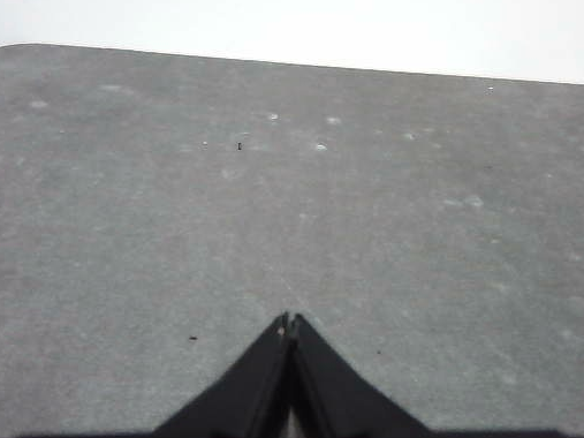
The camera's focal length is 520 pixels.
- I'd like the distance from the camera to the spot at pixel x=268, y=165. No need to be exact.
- 0.46 metres
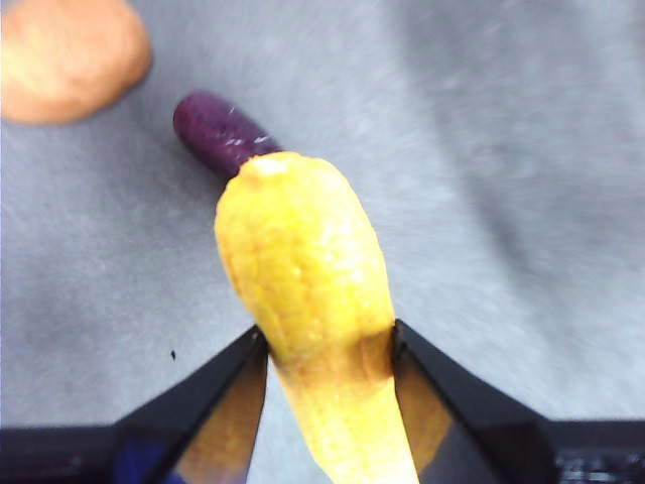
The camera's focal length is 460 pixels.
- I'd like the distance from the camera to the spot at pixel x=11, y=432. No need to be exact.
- 0.06 metres
